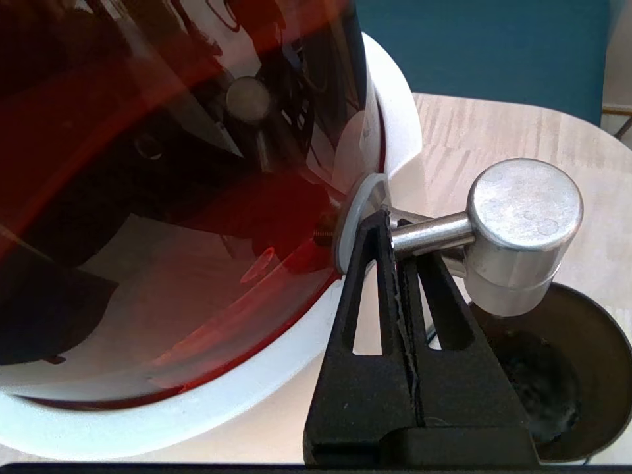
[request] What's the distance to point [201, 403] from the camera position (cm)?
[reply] Estimated at 12.6 cm.
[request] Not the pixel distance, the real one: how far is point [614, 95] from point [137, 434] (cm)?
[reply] My estimate is 140.4 cm.
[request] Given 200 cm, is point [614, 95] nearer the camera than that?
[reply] Yes.
